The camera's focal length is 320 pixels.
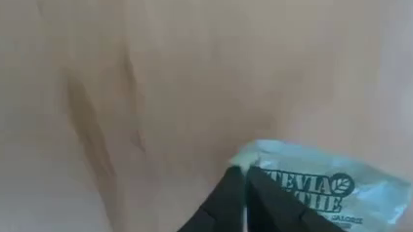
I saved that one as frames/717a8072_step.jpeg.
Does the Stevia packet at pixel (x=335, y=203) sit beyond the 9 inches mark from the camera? No
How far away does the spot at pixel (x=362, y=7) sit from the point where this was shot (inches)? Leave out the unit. 4.6
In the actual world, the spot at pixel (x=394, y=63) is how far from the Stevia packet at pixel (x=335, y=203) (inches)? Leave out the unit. 2.5
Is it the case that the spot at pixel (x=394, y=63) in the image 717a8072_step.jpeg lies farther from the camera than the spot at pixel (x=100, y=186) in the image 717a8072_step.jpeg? Yes
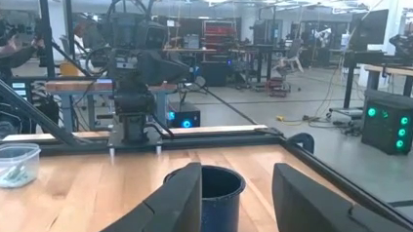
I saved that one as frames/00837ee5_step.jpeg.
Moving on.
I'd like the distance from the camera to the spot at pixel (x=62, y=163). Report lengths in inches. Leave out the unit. 26.6
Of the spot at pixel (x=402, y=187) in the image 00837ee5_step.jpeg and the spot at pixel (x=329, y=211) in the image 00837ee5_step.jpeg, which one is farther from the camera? spot at pixel (x=402, y=187) in the image 00837ee5_step.jpeg
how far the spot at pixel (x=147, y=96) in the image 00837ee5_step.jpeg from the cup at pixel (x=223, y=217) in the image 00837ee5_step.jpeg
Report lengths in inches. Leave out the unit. 17.1
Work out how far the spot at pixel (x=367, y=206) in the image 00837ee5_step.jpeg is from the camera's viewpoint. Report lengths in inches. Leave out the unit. 19.8
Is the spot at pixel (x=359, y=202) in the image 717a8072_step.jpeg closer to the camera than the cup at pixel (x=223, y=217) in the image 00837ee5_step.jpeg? Yes
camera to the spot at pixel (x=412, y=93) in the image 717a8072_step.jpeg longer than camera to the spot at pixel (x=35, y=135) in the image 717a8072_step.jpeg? Yes
